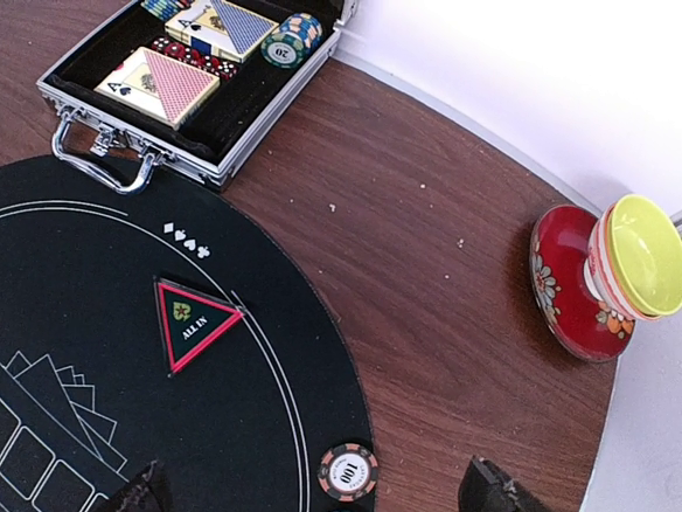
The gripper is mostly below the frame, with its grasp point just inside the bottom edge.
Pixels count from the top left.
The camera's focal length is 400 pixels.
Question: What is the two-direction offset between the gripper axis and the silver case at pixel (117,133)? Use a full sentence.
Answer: The alignment correction needed for the silver case at pixel (117,133) in the gripper's frame is 15.4 cm left and 8.1 cm up.

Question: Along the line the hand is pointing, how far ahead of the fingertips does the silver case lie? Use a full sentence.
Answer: Depth-wise, along the approach, the silver case lies in front of the fingers by 22.5 cm.

